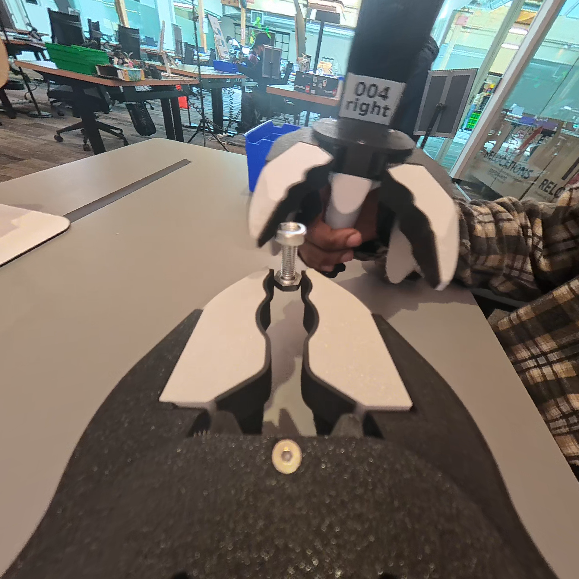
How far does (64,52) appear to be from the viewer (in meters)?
1.59

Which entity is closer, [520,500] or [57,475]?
[57,475]

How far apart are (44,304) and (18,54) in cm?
518.6

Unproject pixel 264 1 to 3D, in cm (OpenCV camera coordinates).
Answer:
(-49.6, -580.0, 490.0)

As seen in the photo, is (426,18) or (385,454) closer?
(385,454)

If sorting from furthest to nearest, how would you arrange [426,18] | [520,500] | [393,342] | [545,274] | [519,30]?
[519,30], [545,274], [520,500], [426,18], [393,342]

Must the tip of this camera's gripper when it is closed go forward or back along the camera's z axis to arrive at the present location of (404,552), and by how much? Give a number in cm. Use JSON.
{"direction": "back", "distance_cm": 10.5}

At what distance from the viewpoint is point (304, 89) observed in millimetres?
1501

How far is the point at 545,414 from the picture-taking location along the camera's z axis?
0.26 metres

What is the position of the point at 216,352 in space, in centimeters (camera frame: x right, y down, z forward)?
(-2.3, 2.0, 7.6)

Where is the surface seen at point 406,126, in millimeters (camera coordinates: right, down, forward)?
(753, -1050, 1562)

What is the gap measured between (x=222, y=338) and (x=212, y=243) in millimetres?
299

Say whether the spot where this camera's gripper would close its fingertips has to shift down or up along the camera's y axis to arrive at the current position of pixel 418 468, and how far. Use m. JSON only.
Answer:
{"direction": "down", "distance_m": 0.045}

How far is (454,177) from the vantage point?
143.89 inches

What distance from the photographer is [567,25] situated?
2631 mm

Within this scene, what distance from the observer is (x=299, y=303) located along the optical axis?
28.8cm

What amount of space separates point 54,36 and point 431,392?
16.277 ft

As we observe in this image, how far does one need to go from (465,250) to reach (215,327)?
13.36 inches

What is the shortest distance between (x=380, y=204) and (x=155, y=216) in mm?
353

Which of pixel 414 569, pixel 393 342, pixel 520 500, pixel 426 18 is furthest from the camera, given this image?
pixel 520 500

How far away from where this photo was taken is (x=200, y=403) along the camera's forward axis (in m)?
0.06

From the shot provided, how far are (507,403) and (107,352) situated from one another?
0.37 meters

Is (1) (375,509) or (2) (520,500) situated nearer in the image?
(1) (375,509)

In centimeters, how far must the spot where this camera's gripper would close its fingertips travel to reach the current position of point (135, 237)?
29.6

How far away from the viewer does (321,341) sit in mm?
82

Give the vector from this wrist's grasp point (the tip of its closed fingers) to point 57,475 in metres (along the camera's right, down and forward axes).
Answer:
(-0.141, 0.123, 0.005)

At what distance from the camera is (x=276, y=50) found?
10.075ft
